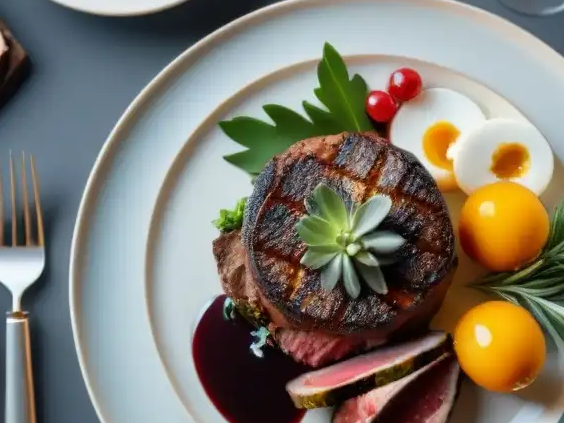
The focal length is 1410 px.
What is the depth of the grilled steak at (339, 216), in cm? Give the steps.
Edge pixels: (241, 232), (454, 234)
Physical size: about 11.0 cm
Apparent size = sqrt((454 - 241)^2 + (234 - 232)^2) = 213 px
Depth = focal length * physical size / apparent size = 1410 * 11.0 / 213 = 72.8 cm
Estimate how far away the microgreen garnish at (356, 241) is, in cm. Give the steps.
Edge pixels: (326, 185), (326, 291)
Physical size: about 5.3 cm
Apparent size = 291 - 185 = 106 px
Depth = focal length * physical size / apparent size = 1410 * 5.3 / 106 = 70.5 cm
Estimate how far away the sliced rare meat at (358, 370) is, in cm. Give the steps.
Edge pixels: (290, 398), (451, 344)
Physical size: about 8.8 cm
Apparent size = sqrt((451 - 290)^2 + (398 - 344)^2) = 170 px
Depth = focal length * physical size / apparent size = 1410 * 8.8 / 170 = 73.0 cm
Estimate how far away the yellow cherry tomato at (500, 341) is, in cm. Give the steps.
Edge pixels: (453, 346), (546, 346)
Physical size: about 4.7 cm
Apparent size = 546 - 453 = 93 px
Depth = focal length * physical size / apparent size = 1410 * 4.7 / 93 = 71.3 cm
